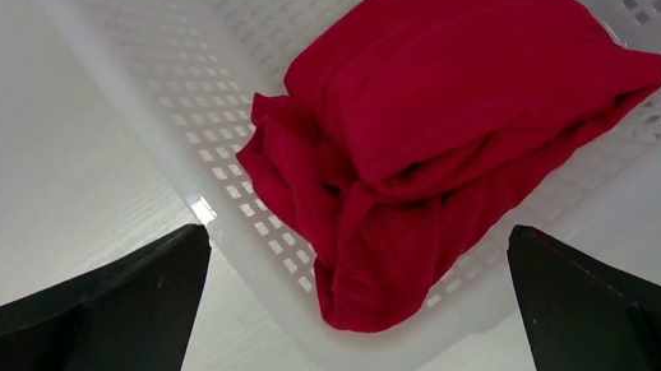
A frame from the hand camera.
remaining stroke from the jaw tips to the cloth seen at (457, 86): 0.098m.
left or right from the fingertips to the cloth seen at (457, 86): Right.
